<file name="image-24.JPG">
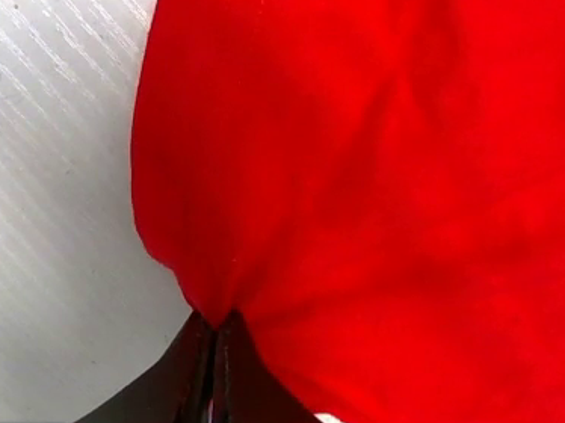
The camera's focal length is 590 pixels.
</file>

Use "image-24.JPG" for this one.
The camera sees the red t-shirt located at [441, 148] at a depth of 138 mm.
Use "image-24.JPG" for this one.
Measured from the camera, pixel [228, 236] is 138 mm away.
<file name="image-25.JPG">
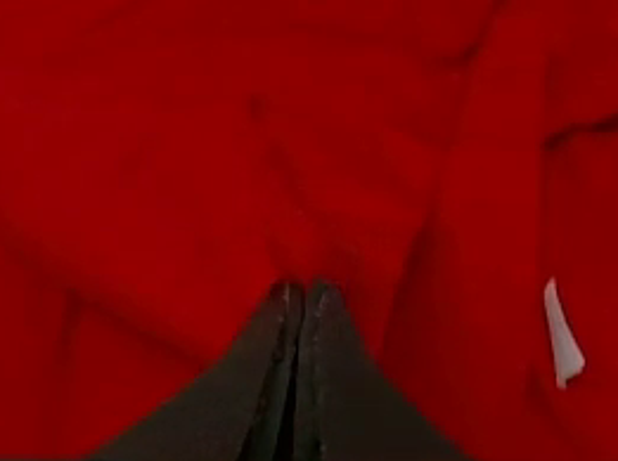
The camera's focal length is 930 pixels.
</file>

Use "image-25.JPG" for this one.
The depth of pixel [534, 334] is 273 mm.
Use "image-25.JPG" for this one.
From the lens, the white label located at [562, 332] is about 271 mm away.
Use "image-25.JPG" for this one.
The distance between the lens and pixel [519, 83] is 284 mm.
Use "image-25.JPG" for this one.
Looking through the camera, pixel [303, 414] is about 93 mm away.
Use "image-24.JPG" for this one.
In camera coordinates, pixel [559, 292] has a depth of 152 mm.
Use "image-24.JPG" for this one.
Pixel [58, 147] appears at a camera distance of 130 mm.
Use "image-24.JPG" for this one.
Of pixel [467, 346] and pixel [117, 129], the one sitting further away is pixel [467, 346].
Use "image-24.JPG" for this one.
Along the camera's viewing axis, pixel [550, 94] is 136 mm out.
